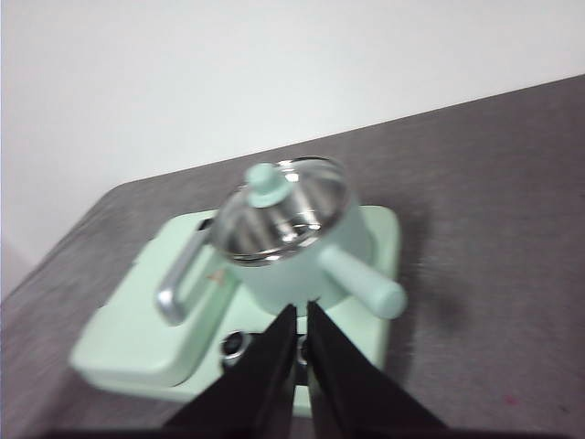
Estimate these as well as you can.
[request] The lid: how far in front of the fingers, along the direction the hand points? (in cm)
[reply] 30.0 cm ahead.
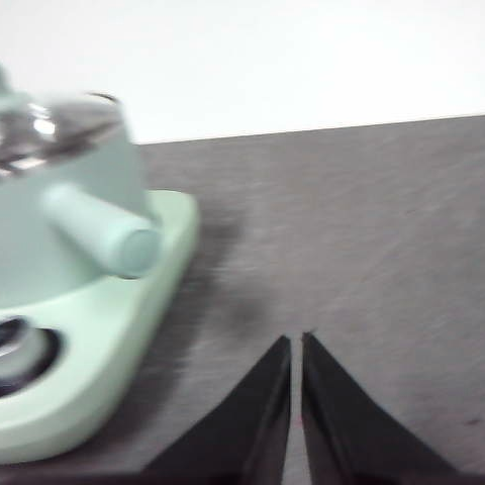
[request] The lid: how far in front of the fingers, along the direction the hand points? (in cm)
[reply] 19.9 cm ahead.
